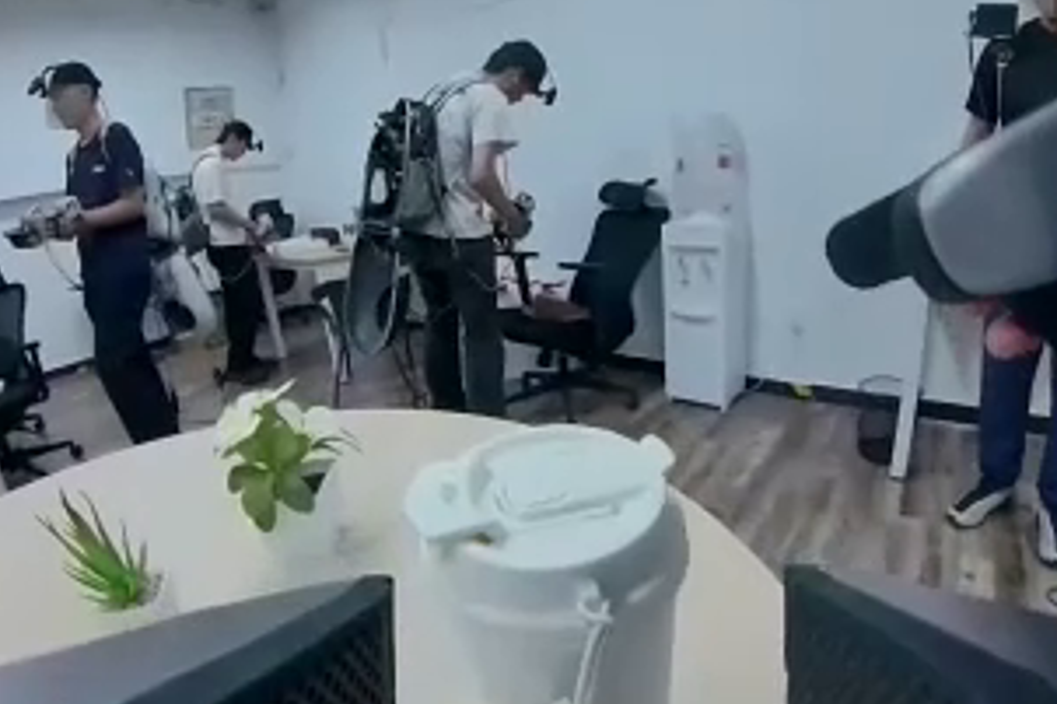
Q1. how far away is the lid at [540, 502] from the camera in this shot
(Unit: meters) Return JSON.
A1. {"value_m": 0.148}

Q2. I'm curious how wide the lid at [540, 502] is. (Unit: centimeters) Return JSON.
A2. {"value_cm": 7.6}

